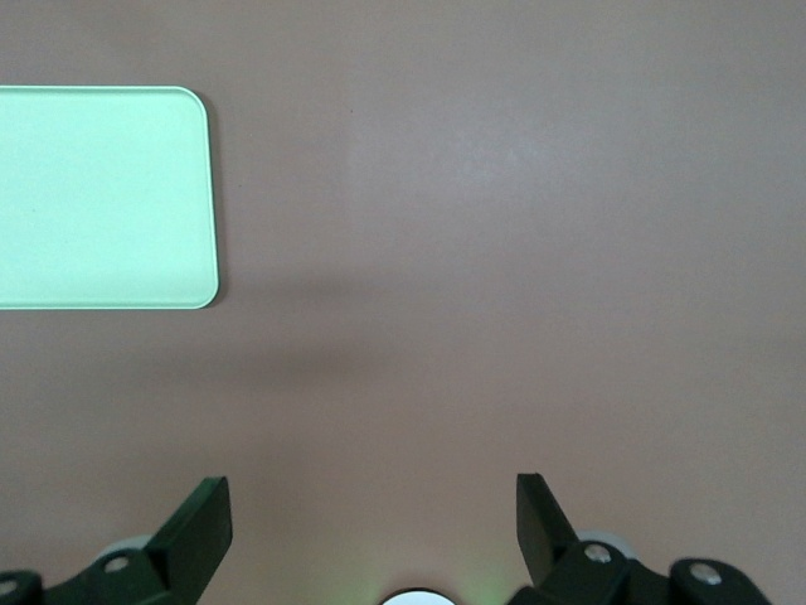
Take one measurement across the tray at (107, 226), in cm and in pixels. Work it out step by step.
True size ≈ 26.8 cm
Opposite edges: (108, 87), (108, 308)
Size in pixels = 308 - 87 = 221 px
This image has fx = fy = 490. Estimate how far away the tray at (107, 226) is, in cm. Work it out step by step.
Depth = focal length × true size / size in pixels = 490 × 26.8 / 221 = 59.4 cm
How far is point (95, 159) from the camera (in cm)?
58.7
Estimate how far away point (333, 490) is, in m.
0.671
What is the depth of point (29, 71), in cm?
57.1
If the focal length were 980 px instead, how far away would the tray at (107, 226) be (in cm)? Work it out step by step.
Depth = focal length × true size / size in pixels = 980 × 26.8 / 221 = 118.8 cm
